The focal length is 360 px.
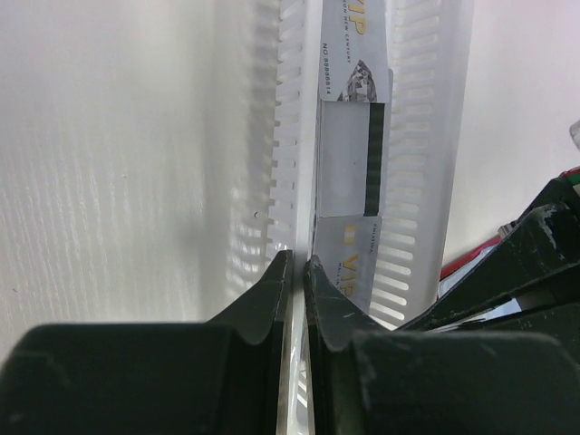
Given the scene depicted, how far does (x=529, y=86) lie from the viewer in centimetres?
29.8

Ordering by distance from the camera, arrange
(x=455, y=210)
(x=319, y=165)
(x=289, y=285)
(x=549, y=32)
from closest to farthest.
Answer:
1. (x=289, y=285)
2. (x=319, y=165)
3. (x=455, y=210)
4. (x=549, y=32)

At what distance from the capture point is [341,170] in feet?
0.617

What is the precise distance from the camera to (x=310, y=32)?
134mm

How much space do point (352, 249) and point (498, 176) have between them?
6.95 inches

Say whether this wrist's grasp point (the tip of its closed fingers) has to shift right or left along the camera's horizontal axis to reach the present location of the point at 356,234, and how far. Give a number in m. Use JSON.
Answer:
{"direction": "right", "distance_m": 0.034}

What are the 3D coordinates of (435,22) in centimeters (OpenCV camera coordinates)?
(7.5, -10.5, 18.7)

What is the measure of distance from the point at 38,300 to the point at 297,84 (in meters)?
0.135

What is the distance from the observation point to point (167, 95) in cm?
15.3

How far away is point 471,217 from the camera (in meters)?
0.283

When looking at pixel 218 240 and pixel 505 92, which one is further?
pixel 505 92

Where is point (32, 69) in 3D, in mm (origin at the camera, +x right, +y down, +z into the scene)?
(-96, -55, 129)

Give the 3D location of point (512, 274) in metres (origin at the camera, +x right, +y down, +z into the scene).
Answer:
(0.084, 0.022, 0.135)

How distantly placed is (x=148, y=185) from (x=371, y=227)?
0.119 meters

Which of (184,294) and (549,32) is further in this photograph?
(549,32)

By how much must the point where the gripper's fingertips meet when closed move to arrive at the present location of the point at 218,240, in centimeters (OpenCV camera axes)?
(-3.8, -0.8, 2.6)

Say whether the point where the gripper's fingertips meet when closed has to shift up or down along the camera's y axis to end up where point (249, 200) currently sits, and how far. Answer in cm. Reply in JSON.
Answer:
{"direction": "up", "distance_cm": 2.8}

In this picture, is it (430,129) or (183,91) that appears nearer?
(183,91)

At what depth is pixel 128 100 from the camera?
14.6 centimetres

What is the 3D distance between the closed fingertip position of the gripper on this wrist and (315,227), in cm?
4.2

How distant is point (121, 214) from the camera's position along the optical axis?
151 mm

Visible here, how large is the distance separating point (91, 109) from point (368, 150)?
0.133 meters

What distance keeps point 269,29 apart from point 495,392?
0.578ft

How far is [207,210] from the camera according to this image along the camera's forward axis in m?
0.171

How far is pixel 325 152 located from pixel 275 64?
0.050 meters

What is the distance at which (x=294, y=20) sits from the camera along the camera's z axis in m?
0.151

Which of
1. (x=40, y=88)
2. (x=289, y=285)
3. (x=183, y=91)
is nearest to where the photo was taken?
(x=289, y=285)
